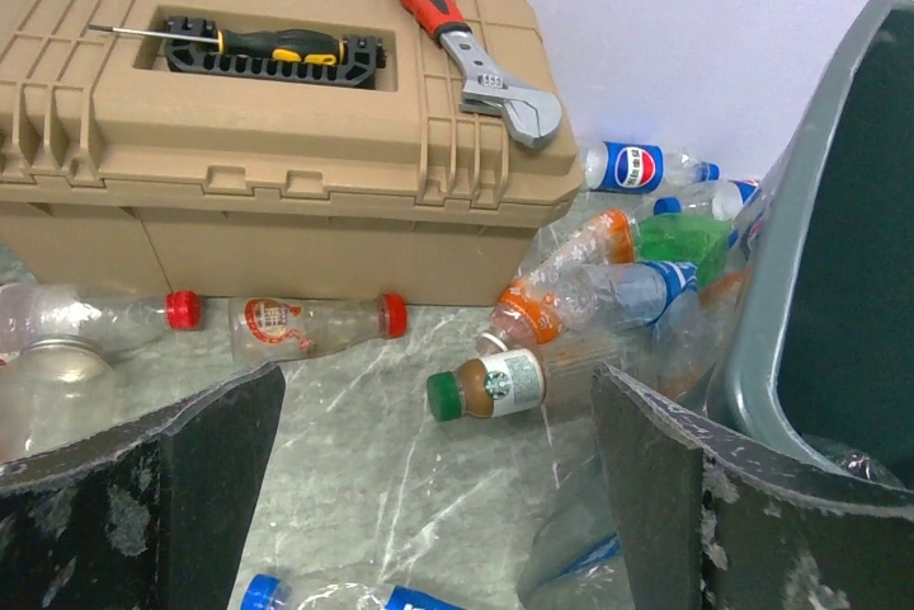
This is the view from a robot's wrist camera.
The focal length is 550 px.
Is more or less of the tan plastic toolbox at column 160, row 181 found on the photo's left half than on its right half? More
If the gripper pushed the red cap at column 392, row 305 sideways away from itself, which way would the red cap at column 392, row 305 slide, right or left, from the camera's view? Left
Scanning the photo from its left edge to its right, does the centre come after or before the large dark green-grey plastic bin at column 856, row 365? Before
